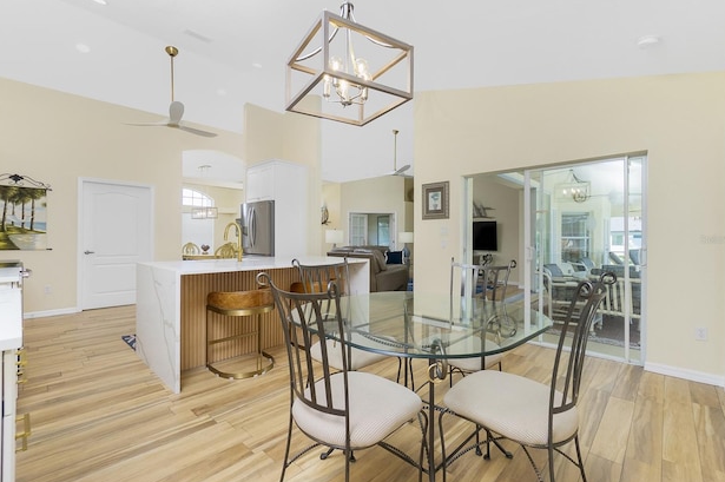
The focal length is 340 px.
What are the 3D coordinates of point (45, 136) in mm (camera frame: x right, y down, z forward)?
(-4257, -1408, 4612)

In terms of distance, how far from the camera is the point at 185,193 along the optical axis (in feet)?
32.6

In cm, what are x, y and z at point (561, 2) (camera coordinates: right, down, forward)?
(125, -150, 213)

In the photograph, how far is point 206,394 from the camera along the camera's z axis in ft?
7.94

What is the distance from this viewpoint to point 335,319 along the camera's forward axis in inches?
77.4

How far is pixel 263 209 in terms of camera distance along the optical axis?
459 centimetres

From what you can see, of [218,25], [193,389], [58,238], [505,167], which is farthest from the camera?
[58,238]

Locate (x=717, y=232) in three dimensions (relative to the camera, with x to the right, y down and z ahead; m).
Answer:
(2.75, -0.06, 2.62)

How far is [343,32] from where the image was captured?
9.28 ft

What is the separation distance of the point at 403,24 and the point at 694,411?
3.37m

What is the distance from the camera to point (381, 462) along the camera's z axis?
172 centimetres

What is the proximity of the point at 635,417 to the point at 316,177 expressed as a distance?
436 centimetres

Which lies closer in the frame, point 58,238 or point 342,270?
point 342,270

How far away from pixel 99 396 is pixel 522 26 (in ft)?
13.0

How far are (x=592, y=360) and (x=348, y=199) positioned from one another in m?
8.13

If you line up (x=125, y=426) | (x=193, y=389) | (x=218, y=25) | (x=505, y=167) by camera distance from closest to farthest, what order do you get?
(x=125, y=426), (x=193, y=389), (x=218, y=25), (x=505, y=167)

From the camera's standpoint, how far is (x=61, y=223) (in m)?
4.76

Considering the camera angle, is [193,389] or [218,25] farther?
[218,25]

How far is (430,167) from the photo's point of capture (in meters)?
4.45

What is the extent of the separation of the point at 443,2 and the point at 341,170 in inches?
272

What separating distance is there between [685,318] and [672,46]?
2.08m

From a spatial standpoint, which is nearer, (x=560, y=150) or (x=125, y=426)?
(x=125, y=426)

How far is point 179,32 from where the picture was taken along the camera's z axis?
329 centimetres
